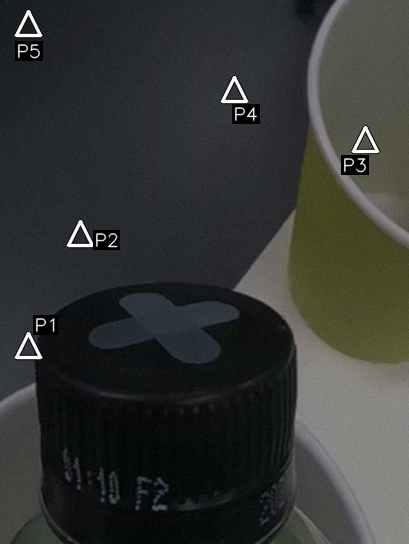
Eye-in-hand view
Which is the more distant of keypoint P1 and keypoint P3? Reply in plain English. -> My answer is keypoint P1.
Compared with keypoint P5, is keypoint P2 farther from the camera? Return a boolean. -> false
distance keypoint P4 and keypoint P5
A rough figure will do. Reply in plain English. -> Estimated: 0.5 m.
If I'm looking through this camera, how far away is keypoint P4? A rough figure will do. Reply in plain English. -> It's roughly 1.6 m from the lens.
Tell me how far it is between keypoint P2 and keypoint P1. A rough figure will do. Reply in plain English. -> ~0.3 m
